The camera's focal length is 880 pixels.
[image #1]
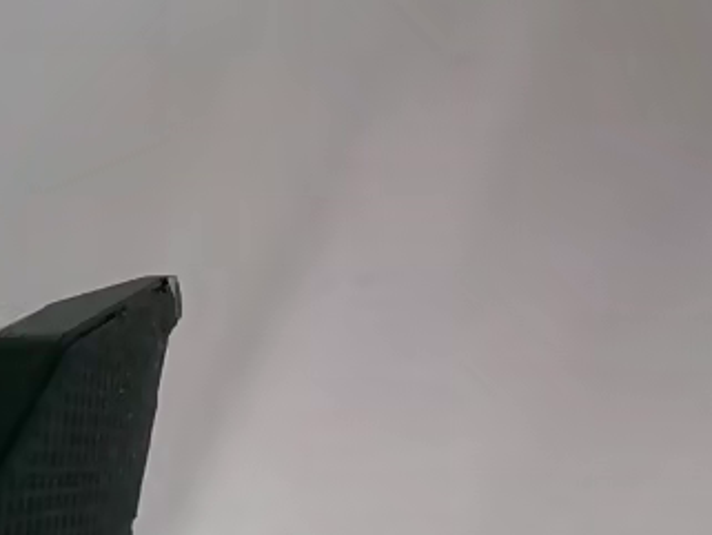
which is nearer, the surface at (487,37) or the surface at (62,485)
The surface at (62,485), I think.
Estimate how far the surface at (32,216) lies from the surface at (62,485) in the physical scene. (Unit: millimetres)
116 mm
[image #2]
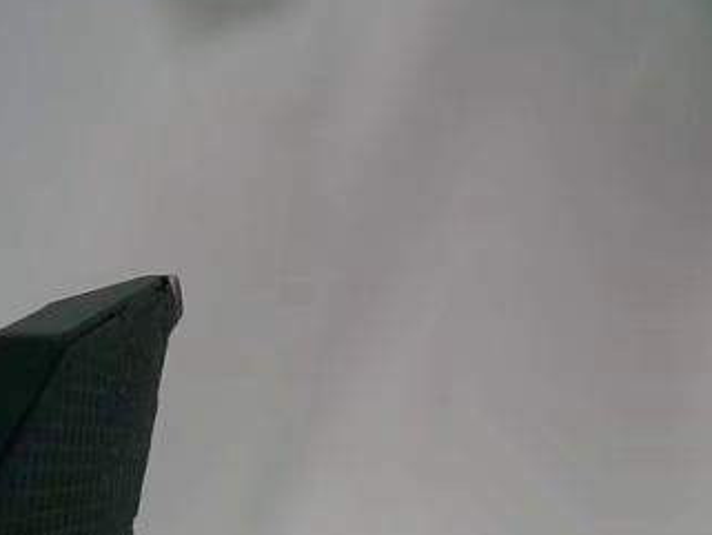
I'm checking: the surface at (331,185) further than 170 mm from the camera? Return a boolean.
True
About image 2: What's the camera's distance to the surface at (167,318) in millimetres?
105 mm or so.
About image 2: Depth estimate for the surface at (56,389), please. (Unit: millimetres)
About 74 mm from the camera.
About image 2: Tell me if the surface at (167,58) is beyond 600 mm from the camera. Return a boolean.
False
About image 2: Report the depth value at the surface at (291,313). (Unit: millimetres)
Close to 205 mm.
